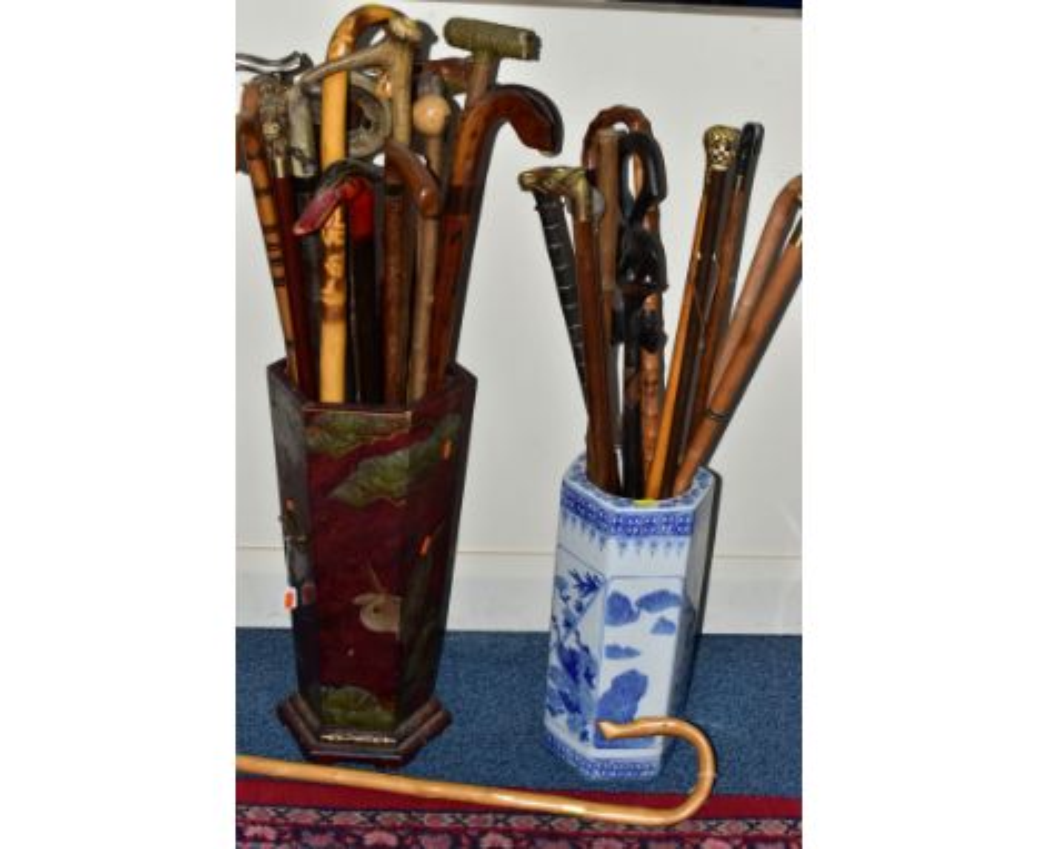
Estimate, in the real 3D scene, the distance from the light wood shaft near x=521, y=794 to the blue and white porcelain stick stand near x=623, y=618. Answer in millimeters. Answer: Straight line: 314 mm.
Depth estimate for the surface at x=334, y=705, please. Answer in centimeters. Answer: 328 cm from the camera.
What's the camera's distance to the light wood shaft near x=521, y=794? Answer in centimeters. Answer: Estimated at 318 cm.
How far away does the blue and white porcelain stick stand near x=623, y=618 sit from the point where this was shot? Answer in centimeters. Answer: It's 321 cm away.
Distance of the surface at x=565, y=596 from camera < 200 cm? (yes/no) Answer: No.
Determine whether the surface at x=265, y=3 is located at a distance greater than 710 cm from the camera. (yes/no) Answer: No.
